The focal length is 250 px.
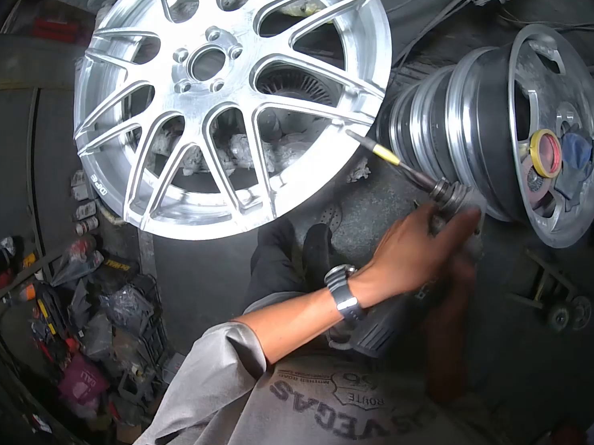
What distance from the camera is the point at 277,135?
34.10 inches

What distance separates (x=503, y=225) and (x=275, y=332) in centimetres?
145.8

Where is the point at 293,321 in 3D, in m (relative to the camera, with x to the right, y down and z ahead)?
(-0.005, 0.110, 0.256)

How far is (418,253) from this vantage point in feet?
0.754

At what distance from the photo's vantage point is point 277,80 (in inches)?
29.19

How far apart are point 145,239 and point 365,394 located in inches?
57.09

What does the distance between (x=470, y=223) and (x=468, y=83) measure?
412mm

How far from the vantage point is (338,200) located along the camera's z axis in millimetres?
1133

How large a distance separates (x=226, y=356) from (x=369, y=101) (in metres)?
0.345

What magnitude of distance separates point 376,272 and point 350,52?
365mm

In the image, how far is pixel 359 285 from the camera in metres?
0.248

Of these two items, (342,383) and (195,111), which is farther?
(195,111)

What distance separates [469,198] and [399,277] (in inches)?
4.77

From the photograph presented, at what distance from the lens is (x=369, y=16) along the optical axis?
0.246 meters

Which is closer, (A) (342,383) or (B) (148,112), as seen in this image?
(A) (342,383)

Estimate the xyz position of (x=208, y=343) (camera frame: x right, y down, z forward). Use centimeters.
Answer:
(-10.9, 14.6, 25.9)

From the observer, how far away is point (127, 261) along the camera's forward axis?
1291 mm

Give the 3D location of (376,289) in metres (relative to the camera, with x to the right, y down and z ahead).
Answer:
(0.082, 0.071, 0.241)

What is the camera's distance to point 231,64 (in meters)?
0.326

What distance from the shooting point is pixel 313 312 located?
0.253 m
